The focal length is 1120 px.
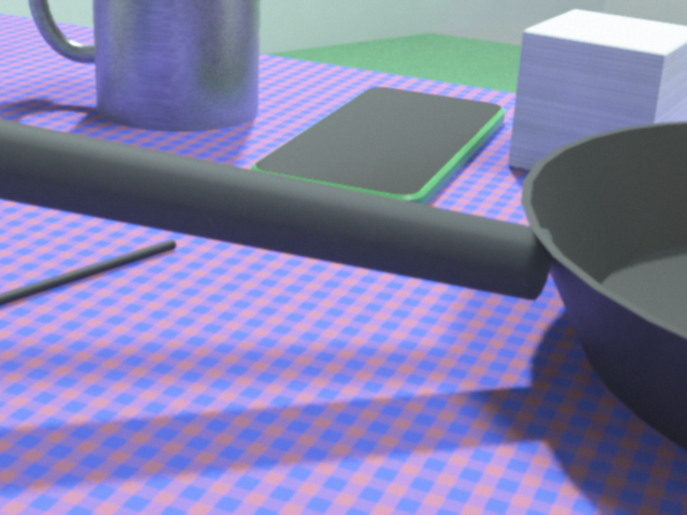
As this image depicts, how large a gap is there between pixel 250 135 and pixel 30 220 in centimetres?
14.2

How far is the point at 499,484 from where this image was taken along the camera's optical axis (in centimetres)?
28.5

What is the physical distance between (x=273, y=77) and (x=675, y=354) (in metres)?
0.41

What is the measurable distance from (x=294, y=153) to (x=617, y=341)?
0.751 feet

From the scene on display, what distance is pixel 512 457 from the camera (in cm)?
29.7

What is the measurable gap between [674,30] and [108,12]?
0.863ft

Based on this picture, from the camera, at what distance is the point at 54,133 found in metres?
0.30

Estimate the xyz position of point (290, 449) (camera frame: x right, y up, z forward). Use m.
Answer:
(-0.014, -0.051, 0.295)

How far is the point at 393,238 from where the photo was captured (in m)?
0.31

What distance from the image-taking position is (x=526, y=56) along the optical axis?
1.629ft

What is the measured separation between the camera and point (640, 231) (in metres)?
0.42

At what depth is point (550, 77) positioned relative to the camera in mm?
494

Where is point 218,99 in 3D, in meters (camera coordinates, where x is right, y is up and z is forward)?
(-0.061, 0.077, 0.544)

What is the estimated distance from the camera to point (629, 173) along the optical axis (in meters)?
0.42

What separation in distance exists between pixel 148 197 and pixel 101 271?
93mm

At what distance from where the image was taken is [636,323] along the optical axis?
28.1cm

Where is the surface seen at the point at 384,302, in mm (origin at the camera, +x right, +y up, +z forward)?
(14, -15, 380)
